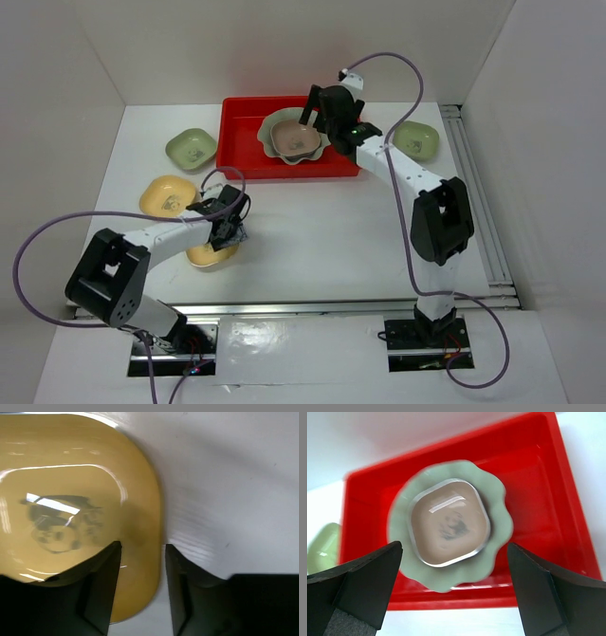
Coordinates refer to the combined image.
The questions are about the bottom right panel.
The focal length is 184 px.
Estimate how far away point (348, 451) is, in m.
0.41
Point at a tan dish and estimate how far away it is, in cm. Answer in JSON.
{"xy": [447, 526], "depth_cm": 35.5}
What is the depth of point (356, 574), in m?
0.09
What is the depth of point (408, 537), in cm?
34.3
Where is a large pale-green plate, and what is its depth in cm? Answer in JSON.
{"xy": [498, 519], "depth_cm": 29.2}
